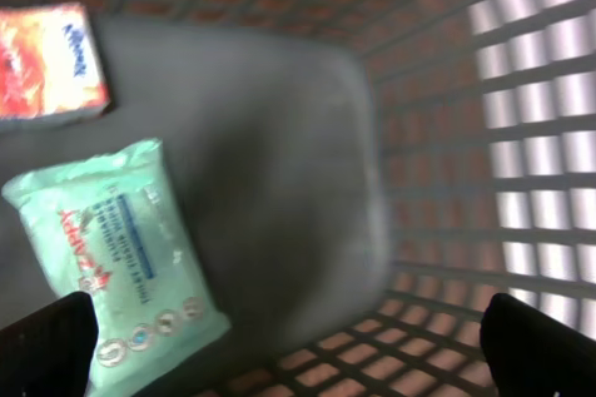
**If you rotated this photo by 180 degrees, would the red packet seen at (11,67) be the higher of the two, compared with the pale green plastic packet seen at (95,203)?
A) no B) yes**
A)

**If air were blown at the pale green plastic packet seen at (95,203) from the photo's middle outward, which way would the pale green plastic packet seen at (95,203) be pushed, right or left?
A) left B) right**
A)

